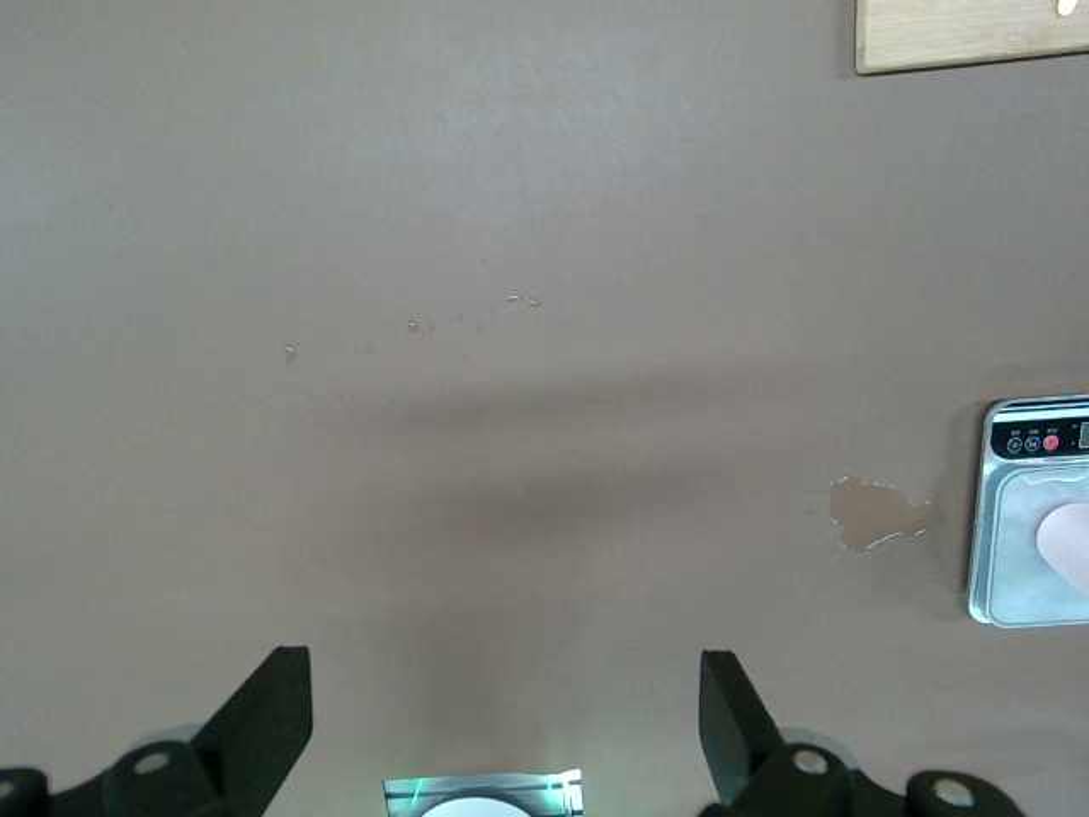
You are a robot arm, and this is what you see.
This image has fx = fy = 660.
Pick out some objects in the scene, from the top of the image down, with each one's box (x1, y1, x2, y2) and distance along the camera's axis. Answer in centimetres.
- silver digital kitchen scale: [968, 395, 1089, 628], 54.0 cm
- water puddle: [829, 475, 938, 551], 56.5 cm

